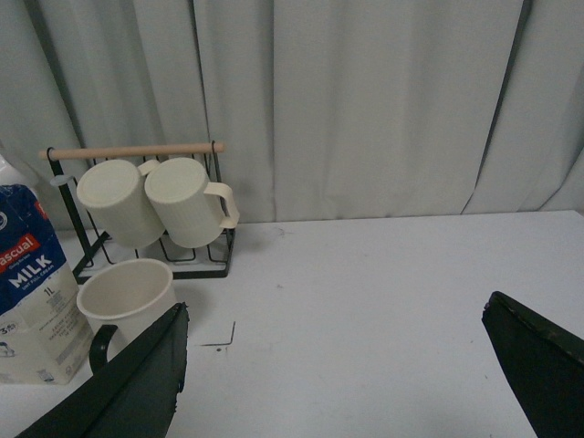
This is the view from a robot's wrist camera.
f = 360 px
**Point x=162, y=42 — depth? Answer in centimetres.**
45.6 centimetres or so.

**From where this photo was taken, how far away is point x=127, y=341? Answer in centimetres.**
Point x=127, y=341 sits about 35.8 centimetres away.

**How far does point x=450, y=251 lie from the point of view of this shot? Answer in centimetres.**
I'd estimate 56.5 centimetres.

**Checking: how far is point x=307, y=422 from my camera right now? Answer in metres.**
The depth is 0.338 metres.

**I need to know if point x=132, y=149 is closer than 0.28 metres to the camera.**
no

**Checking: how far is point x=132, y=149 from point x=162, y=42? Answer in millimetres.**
Approximately 143 millimetres.

